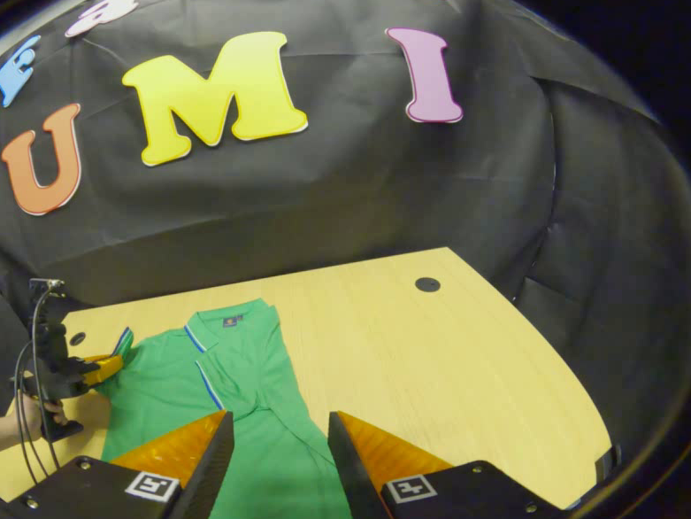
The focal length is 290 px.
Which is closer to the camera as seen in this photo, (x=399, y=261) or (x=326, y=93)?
(x=326, y=93)

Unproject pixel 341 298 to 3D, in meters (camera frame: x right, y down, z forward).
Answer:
(-0.006, 0.087, 0.564)

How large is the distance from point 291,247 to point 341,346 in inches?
11.87

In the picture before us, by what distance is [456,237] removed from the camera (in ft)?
2.386

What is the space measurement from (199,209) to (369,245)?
1.322ft

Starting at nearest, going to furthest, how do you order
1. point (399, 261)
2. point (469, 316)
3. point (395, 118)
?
point (469, 316), point (395, 118), point (399, 261)

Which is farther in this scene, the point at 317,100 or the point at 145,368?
the point at 317,100

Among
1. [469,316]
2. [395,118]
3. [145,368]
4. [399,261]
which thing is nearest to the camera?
[145,368]

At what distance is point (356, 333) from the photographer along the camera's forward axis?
0.465m

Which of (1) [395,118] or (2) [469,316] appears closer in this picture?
(2) [469,316]

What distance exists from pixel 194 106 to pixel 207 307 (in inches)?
19.56

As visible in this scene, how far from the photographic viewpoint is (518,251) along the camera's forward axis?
790mm

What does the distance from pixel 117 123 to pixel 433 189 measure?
29.37 inches

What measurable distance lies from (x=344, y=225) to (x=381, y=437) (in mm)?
567

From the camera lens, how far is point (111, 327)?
47.0 centimetres

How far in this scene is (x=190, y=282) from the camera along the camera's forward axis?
24.12 inches

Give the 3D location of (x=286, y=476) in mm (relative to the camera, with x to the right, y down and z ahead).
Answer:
(-50, 271, 221)

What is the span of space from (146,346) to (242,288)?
0.880 feet

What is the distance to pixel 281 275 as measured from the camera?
663 mm

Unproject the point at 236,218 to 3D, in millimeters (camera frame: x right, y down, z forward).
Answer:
(-227, -104, 567)

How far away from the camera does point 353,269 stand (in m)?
0.672

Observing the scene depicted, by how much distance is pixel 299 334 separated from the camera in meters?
0.466

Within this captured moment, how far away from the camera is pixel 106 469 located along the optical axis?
40 mm
